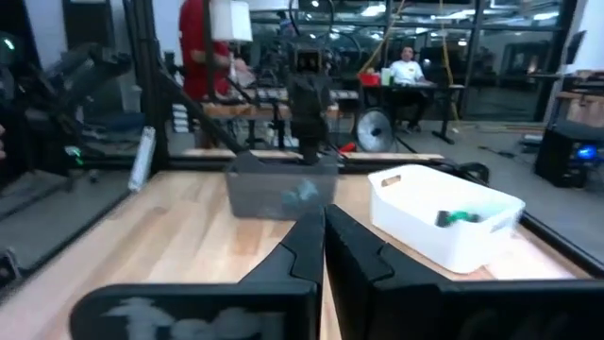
What's the range from the camera to pixel (177, 185)? Give it in centimetres.
66 centimetres
is the camera less than 47 centimetres away from pixel (150, 24)
no
How far is pixel (542, 200) away from pixel (517, 59)? Give it in centimetres.
299 centimetres
Looking at this photo, what's the depth of pixel (521, 28)? Give it in centimetres.
448 centimetres
Please identify which of pixel (230, 233) and pixel (517, 59) is nearest the camera.
pixel (230, 233)
What distance is pixel (225, 107) from the camera at? Give it in centimetres.
172 centimetres
Is pixel (542, 200) out past 600 centimetres from the camera?
no
Taking depth into account, what's the distance between pixel (177, 185) and pixel (521, 28)? Give it in centimetres.
559 centimetres
